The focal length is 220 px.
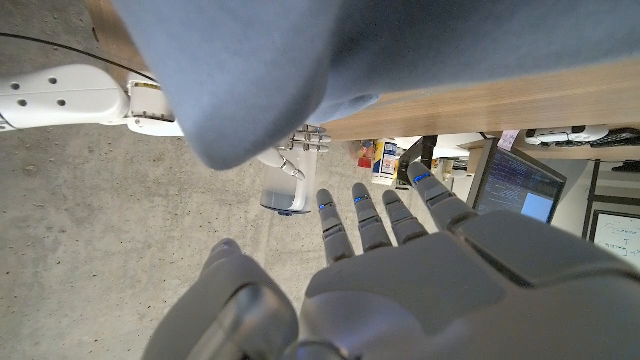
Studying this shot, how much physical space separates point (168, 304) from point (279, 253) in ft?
1.422

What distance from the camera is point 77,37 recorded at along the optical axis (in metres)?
0.575

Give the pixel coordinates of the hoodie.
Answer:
[301,70]

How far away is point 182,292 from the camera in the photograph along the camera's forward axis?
798 mm

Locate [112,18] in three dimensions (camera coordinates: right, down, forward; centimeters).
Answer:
(-31.7, -24.1, 33.7)

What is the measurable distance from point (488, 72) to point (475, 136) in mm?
933

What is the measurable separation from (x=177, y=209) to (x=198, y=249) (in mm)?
155

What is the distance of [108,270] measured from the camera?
669mm

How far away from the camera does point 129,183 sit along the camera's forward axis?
2.239 feet

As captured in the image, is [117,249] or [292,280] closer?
[117,249]

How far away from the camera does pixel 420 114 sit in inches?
19.96

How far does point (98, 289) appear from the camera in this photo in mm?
660

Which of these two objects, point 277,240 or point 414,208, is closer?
point 277,240

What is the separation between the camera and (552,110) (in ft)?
1.276

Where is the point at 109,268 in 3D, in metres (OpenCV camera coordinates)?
(-0.640, 0.215, 0.670)

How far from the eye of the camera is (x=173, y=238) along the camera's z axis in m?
0.765

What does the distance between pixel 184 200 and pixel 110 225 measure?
0.656ft

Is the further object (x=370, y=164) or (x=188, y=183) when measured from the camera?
(x=370, y=164)
